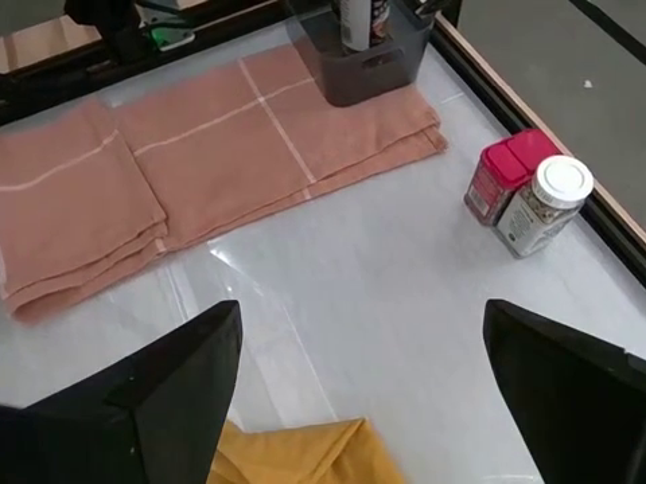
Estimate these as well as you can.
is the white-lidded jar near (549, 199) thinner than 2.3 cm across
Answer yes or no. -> no
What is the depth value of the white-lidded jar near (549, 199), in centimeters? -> roughly 35.6 cm
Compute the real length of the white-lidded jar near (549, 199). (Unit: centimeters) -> roughly 10.5 cm
